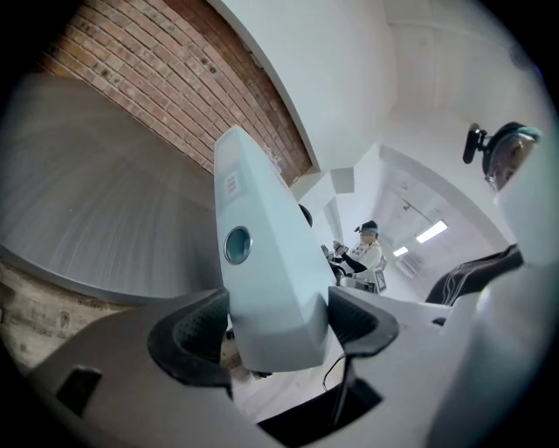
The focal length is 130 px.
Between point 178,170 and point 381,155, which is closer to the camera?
point 178,170

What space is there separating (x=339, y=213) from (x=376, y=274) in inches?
70.18

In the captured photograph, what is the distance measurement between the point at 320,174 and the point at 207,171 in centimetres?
93.2

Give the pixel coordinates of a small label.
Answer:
(231,186)

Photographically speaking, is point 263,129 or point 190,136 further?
point 263,129

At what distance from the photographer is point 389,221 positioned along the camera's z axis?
11.060 ft

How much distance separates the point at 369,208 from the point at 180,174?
3.434 m

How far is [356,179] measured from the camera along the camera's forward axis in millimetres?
1165

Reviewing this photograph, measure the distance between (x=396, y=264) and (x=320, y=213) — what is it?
15.141ft

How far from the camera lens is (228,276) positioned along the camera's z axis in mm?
108

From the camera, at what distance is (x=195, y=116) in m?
0.523

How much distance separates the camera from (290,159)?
105.9 centimetres

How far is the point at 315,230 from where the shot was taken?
7.136ft

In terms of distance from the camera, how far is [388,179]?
234.9 centimetres

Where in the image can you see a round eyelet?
(238, 246)

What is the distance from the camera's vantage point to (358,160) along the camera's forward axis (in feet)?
3.255

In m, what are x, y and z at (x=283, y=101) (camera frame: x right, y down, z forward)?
(0.029, -0.818, 0.701)

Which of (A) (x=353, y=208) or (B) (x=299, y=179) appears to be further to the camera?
(A) (x=353, y=208)

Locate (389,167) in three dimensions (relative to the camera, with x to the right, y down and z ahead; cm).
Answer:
(222.3, -112.4, 207.0)
